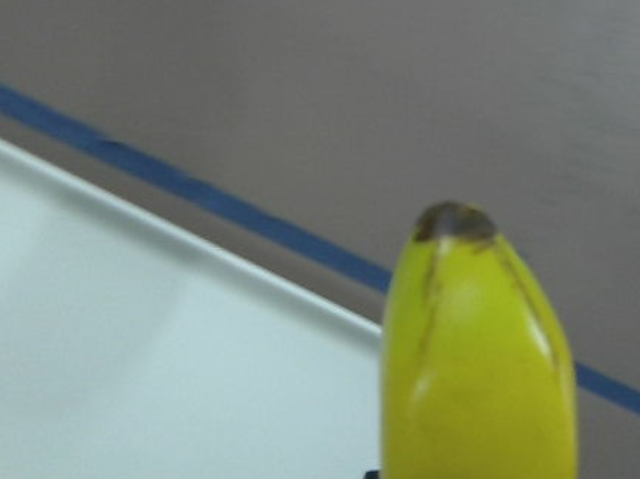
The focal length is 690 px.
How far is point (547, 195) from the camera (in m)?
0.313
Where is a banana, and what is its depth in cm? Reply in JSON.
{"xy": [478, 386], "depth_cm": 11.6}
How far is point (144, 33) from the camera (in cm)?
26.4
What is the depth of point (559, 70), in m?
0.319
